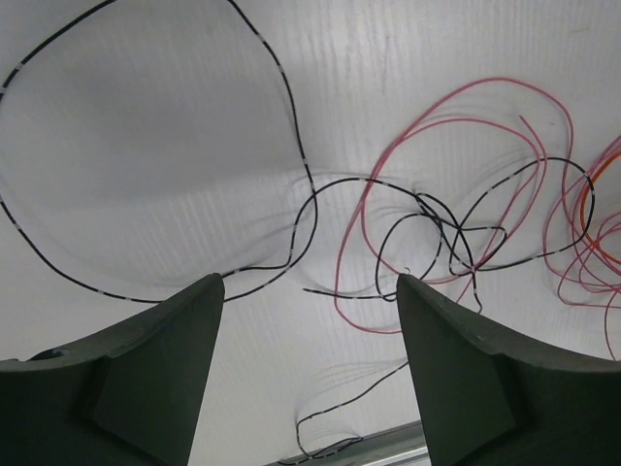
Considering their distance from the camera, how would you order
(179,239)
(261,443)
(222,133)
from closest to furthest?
1. (222,133)
2. (179,239)
3. (261,443)

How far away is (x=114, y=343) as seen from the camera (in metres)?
0.08

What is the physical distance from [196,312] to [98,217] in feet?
0.32

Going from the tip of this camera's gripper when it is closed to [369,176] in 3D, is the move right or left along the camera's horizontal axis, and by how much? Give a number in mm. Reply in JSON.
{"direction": "right", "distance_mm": 36}

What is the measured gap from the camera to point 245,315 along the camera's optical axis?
226 mm

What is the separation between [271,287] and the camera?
8.61 inches

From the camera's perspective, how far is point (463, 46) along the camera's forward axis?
168mm

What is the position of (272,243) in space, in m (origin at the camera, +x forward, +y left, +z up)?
(0.204, 0.016, -0.001)

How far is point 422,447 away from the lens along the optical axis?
1.059 feet

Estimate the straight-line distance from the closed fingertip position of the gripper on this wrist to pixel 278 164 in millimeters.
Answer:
65

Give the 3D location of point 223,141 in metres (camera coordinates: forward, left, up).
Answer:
(0.174, 0.036, 0.046)

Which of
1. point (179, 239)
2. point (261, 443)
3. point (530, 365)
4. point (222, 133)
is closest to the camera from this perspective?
point (530, 365)

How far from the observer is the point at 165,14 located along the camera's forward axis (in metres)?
0.15

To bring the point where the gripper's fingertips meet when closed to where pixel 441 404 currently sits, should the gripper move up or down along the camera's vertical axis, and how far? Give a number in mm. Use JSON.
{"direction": "down", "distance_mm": 26}

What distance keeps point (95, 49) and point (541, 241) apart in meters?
0.25

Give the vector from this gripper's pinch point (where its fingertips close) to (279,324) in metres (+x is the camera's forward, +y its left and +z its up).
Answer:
(0.084, 0.012, -0.034)

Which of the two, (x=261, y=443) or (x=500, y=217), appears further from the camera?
(x=261, y=443)

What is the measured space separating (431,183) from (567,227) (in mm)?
100

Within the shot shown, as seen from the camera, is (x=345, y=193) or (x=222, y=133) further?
(x=345, y=193)

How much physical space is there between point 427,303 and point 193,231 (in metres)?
0.13

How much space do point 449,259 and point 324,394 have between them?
0.433 ft

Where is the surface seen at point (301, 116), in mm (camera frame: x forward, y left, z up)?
(174, 0, 57)

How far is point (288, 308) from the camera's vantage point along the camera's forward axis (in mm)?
228

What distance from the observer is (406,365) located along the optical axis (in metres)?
0.27

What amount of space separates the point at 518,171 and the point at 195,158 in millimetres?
168

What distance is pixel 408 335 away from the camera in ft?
0.43

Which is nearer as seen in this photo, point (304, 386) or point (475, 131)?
point (475, 131)
